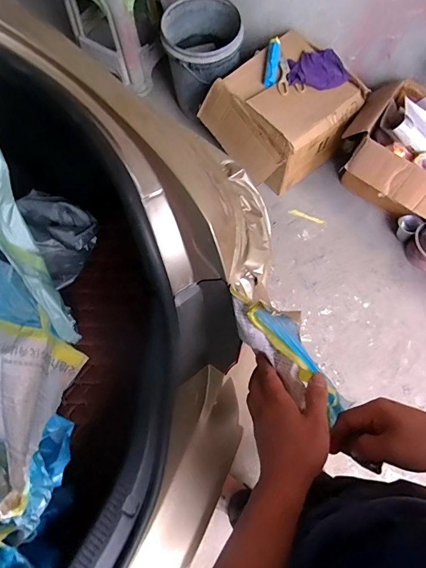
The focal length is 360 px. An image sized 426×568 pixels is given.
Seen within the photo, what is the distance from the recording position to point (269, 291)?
140.9 cm

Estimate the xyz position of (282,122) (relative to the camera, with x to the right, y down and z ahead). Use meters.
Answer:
(0.253, -0.587, 1.313)

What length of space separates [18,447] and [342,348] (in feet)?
3.91

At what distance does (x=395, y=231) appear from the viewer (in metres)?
1.52

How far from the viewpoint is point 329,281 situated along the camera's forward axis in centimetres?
148.2

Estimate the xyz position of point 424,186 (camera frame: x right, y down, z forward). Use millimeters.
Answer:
(728, -336, 1242)

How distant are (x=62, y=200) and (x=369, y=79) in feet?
4.29

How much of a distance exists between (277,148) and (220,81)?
1.099 feet

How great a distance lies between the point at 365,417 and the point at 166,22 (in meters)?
1.62

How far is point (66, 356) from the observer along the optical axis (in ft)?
1.38

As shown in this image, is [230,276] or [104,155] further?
[230,276]

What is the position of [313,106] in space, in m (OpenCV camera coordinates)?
(0.375, -0.662, 1.346)

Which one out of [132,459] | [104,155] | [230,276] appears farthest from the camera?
[132,459]

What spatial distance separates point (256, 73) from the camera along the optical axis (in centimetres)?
138.0

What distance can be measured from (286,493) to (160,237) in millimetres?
289

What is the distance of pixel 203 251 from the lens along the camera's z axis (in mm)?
397

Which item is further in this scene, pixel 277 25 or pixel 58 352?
pixel 277 25

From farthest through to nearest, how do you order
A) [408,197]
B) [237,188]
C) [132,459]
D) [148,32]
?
1. [148,32]
2. [408,197]
3. [132,459]
4. [237,188]

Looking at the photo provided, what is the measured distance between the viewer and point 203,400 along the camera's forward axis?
1.930 ft

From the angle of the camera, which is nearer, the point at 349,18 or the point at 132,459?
the point at 132,459

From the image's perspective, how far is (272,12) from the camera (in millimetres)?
1490

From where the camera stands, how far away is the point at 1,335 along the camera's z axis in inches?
18.52

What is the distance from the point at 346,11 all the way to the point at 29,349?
5.021ft
